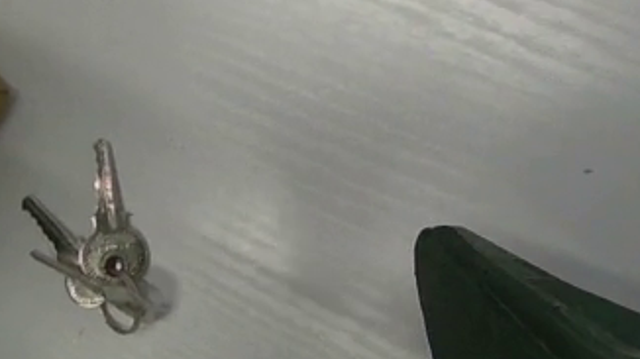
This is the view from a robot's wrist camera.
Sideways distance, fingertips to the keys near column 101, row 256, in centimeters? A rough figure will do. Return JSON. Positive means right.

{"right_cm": -3}

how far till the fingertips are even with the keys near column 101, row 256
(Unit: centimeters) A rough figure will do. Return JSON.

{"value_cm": 4}

